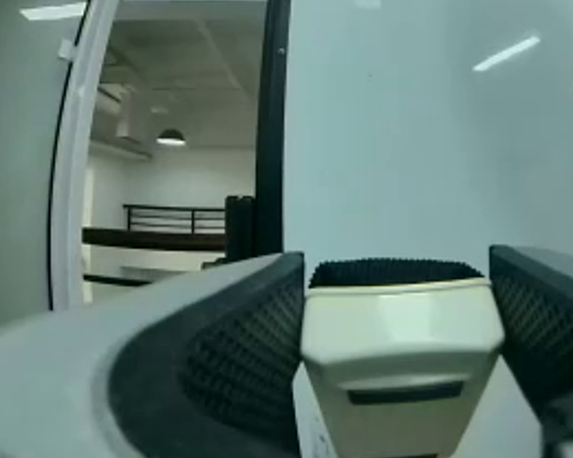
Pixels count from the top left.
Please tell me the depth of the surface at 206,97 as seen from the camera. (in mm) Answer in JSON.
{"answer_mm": 4608}
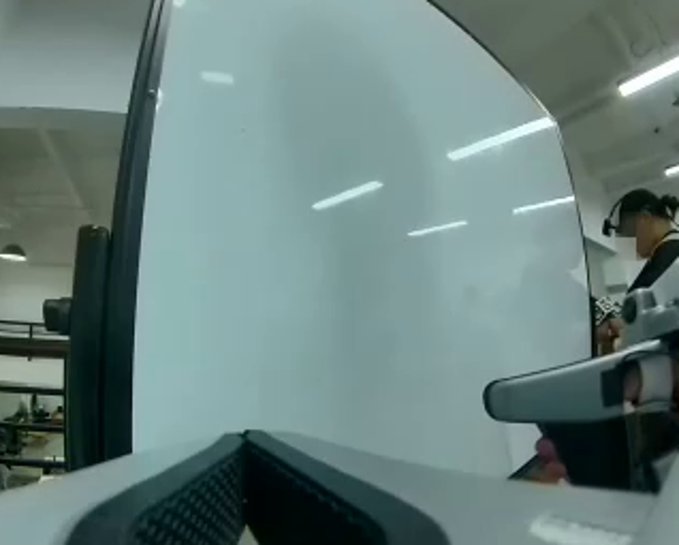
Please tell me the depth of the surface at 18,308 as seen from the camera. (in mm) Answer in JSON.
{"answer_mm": 2999}
